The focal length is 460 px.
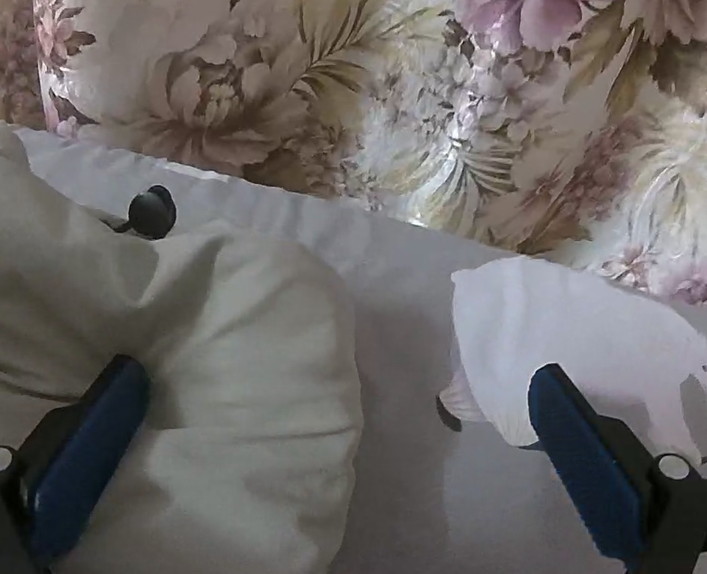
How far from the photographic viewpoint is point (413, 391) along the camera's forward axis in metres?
0.163

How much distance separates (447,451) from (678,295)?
1.032ft

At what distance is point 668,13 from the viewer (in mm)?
227

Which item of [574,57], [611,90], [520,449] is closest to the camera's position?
[520,449]

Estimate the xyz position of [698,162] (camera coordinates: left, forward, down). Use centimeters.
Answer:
(-27.4, 28.0, -9.0)

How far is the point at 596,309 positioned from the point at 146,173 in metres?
0.238

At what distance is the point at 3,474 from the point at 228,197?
170 millimetres

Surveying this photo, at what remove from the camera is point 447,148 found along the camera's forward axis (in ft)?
0.926

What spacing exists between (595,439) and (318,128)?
30.8cm

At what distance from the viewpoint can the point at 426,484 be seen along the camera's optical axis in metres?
0.140

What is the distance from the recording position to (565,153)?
0.935 ft

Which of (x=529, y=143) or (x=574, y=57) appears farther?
(x=529, y=143)

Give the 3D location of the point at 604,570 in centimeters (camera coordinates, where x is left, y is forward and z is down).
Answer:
(-9.0, 12.5, 10.4)

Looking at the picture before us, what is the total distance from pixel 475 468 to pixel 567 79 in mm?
213

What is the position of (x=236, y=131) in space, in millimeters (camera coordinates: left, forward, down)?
(81, 299, -107)

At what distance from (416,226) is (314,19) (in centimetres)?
16.3

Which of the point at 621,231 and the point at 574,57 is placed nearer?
the point at 574,57

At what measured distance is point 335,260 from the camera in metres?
0.198

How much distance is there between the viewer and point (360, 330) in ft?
0.580

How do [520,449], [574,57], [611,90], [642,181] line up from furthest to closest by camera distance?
[642,181], [611,90], [574,57], [520,449]

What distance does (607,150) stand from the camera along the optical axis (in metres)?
0.324

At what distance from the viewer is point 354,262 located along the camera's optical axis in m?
0.200

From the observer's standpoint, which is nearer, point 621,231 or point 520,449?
point 520,449
